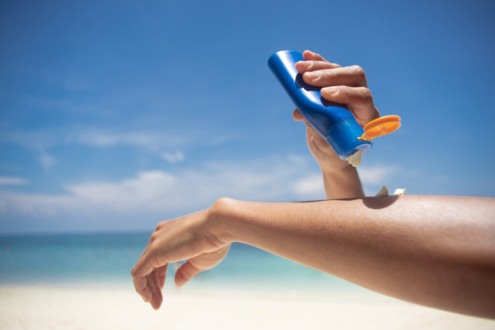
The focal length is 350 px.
Of the two, the orange flip cap and the blue sunscreen bottle, which is closest to the camera?
The closer one is the orange flip cap.
Seen from the camera, which is farther off, point [195, 243] or point [438, 237]?
Point [195, 243], by depth.
the camera and point [333, 103] more than 20 centimetres apart?
Yes.
Need depth of point [274, 218] from the camera.
Maybe 32.1 centimetres.
What's the distance between the blue sunscreen bottle at [321, 109] and the orange flip cap at [380, 127]?
7.8 centimetres
